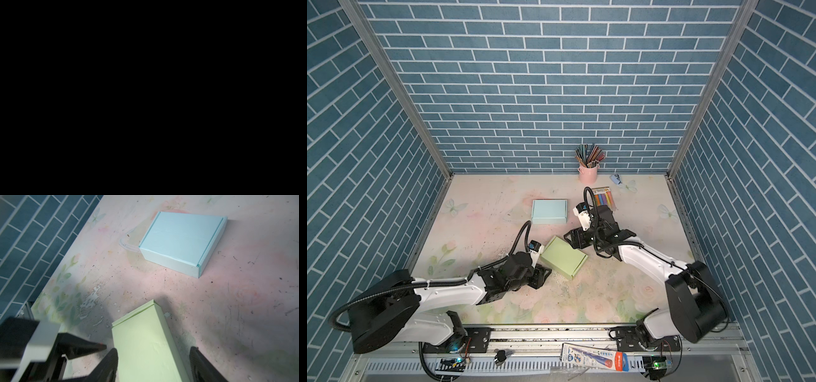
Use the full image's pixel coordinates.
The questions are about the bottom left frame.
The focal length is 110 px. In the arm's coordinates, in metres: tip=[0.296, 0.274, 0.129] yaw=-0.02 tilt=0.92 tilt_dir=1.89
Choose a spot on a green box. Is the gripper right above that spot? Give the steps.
Green box: pixel (144, 340)
Going straight down, the gripper lands at: (173, 346)
Offset right in the image ≈ -0.046 m
Offset up in the image ≈ 0.008 m
Image right, in the arm's axes = (cos(yaw), sin(yaw)) = (cos(-0.02), sin(-0.02)) = (1.000, -0.020)
Image up, in the arm's axes = (-sin(yaw), cos(yaw)) = (0.020, 1.000)
Move = offset right × image right + offset up × image up = -0.046 × (1.000, -0.020) + 0.008 × (0.020, 1.000) = (-0.046, 0.009) m
New position = tip + move = (0.296, 0.274) + (-0.046, 0.009) = (0.250, 0.283) m
Length of the move = √((-0.046)² + 0.009²) = 0.047 m
Lined up (within 0.02 m)? 0.047 ≥ 0.02, so no
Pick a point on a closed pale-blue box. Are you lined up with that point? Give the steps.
Closed pale-blue box: pixel (182, 239)
Going straight down, the gripper lands at: (173, 346)
Offset right in the image ≈ 0.038 m
Offset up in the image ≈ 0.185 m
Image right, in the arm's axes = (cos(yaw), sin(yaw)) = (cos(-0.02), sin(-0.02)) = (1.000, -0.020)
Image up, in the arm's axes = (-sin(yaw), cos(yaw)) = (0.020, 1.000)
Move = offset right × image right + offset up × image up = 0.038 × (1.000, -0.020) + 0.185 × (0.020, 1.000) = (0.042, 0.184) m
New position = tip + move = (0.296, 0.274) + (0.042, 0.184) = (0.338, 0.458) m
Length of the move = √(0.042² + 0.184²) = 0.189 m
Lined up (within 0.02 m)? 0.189 ≥ 0.02, so no
